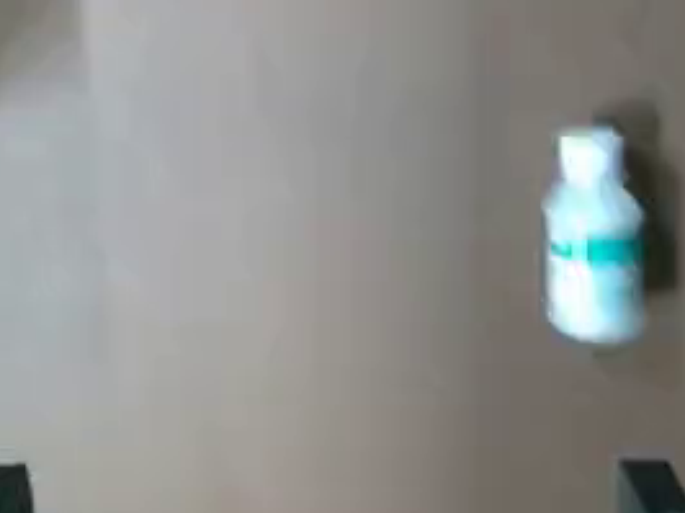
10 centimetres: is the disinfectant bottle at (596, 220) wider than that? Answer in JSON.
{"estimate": false}
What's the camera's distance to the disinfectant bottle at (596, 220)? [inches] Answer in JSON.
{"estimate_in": 19.0}
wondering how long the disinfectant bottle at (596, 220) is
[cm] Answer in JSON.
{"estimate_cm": 10.6}
